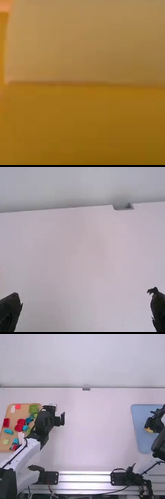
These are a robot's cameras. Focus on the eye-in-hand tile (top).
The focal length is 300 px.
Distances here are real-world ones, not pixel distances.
* **d(pixel (136, 22), pixel (67, 56)):** 18 millimeters
* **pixel (106, 56) camera range:** 66 millimeters
* **viewer distance to pixel (88, 74):** 65 millimeters
* **pixel (152, 55) ↔ pixel (112, 16) distance:** 13 millimeters
* **pixel (136, 22) observed depth:** 69 millimeters
* **real distance pixel (106, 56) to pixel (145, 94):** 12 millimeters
* **pixel (67, 56) z-depth:** 65 millimeters
